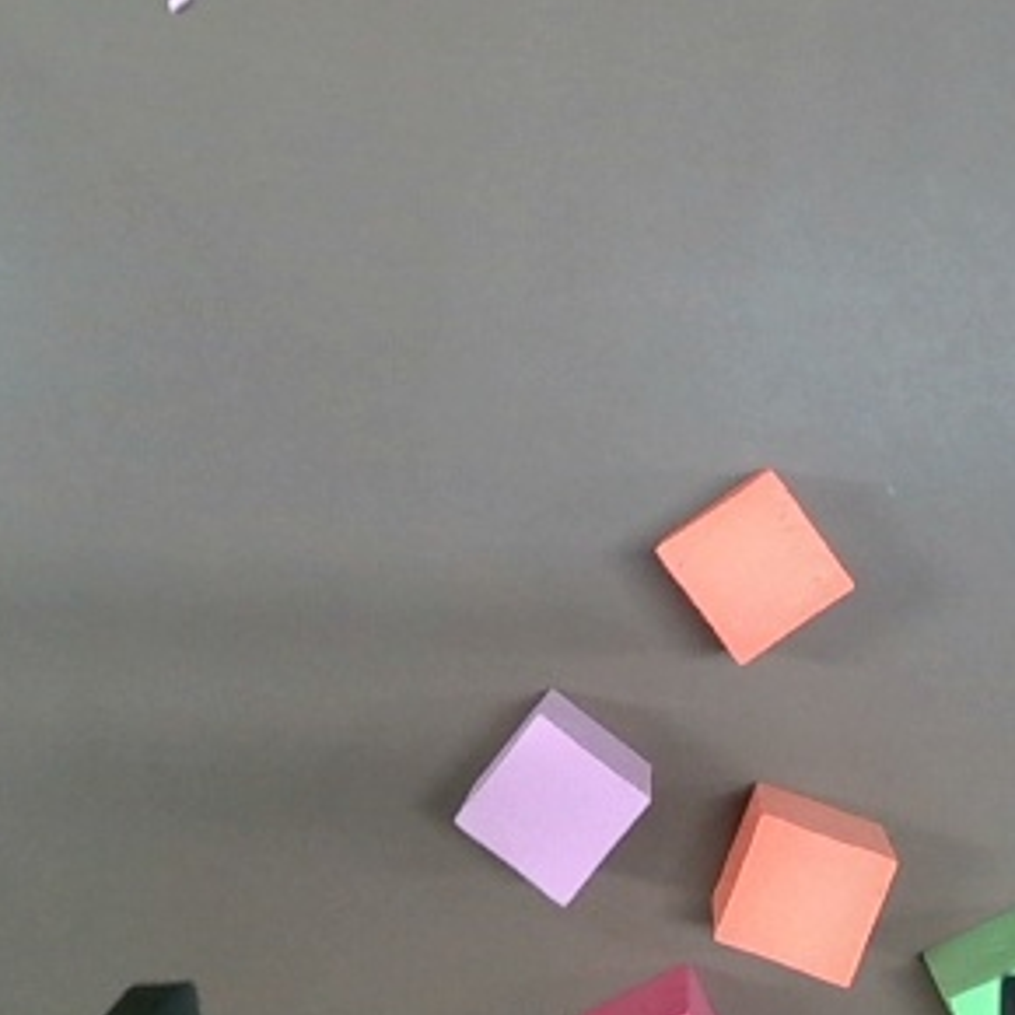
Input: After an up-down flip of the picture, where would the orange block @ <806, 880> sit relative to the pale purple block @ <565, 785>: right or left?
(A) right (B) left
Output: A
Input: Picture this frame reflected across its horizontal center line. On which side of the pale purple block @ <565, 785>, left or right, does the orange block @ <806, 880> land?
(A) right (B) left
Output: A
